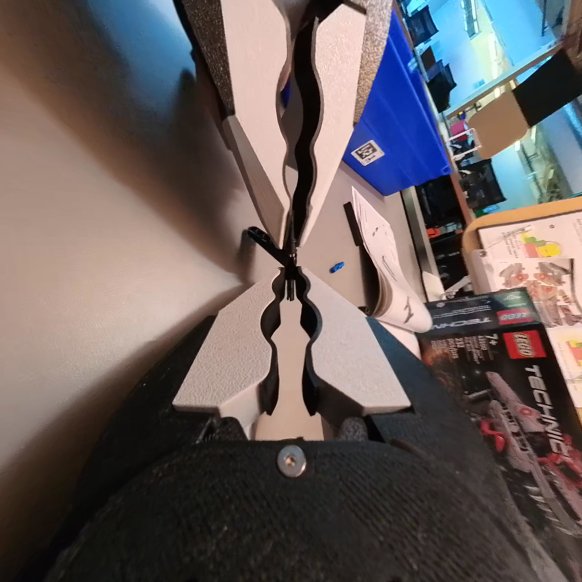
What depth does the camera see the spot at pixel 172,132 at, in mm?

~146mm

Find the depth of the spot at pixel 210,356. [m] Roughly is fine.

~0.08m

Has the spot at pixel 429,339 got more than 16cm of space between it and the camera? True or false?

true

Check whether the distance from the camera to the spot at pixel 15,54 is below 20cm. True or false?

true

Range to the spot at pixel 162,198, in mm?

~131mm

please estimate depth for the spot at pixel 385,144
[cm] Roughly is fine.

~31cm

